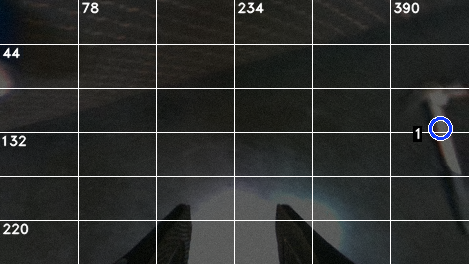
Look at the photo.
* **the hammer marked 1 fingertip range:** 307 mm.
